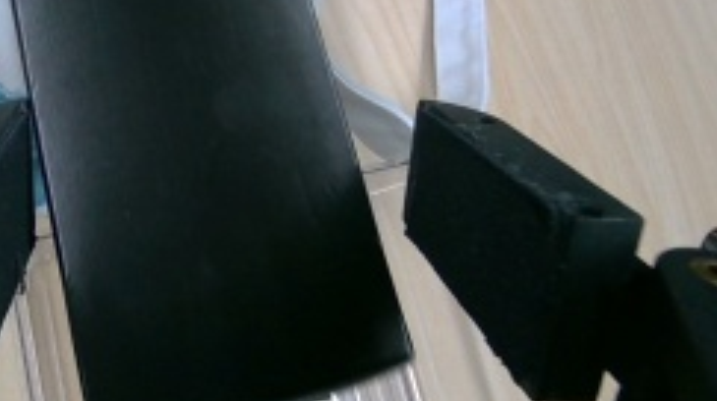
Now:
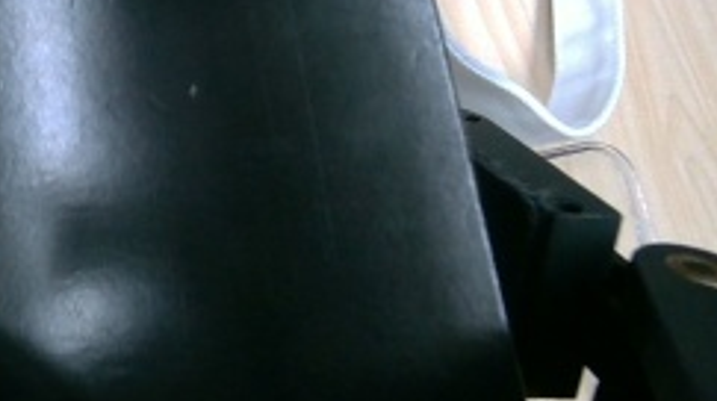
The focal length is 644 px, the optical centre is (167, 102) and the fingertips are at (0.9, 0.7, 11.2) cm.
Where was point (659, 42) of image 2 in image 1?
[521, 74]
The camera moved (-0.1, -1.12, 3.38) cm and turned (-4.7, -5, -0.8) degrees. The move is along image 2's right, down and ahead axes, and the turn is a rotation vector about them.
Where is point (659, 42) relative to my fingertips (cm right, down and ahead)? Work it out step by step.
Match in image 1: (521, 74)
Lens distortion: small
Without the rotation = (521, 74) rotated by (4.7, 5, 0.8) degrees = (602, 23)
Disparity in x = 602 - 659 = -57 px
Pixels from centre = 602 - 167 = 435 px
Depth = (focal length * move right - pixels from centre * move ahead) / disparity = (644 * (-0.1) - 435 * 3.38) / (-57) = (-64.4 - 1470.3) / (-57) = -1534.7 / (-57) = 26.9 cm
Right of the camera ≈ 20.8 cm
Down from the camera ≈ -2.5 cm
From the fingertips = (right, down, depth) - fingertips = (20.8, -2.5, 26.9) - (0.9, 0.7, 11.2) = (19.9, -3.2, 15.7) cm
Between the fingers? no
